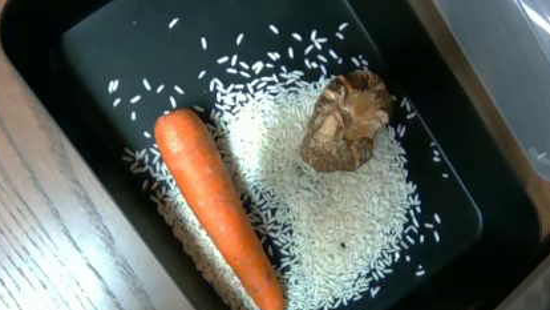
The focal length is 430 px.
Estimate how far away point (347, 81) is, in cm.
25.0
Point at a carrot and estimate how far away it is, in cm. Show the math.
Pixel: (186, 143)
Edges: (204, 228), (242, 209)
Apparent size = √((242 − 204)² + (228 − 209)²) = 42 px
True size ≈ 2.3 cm
Depth = focal length × true size ÷ apparent size = 430 × 2.3 ÷ 42 = 23.5 cm
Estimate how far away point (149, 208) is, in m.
0.254
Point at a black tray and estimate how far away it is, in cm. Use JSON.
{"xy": [85, 35], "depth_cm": 24.6}
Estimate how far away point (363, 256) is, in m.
0.272
